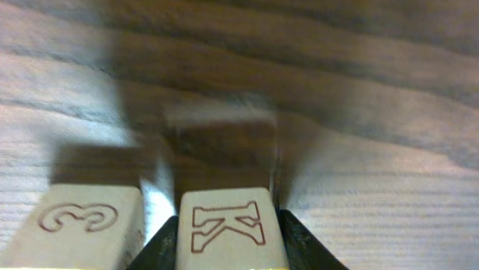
Which way is the cube near [231, 253] from the fingertips, left or right, and how far?
2 mm to the right
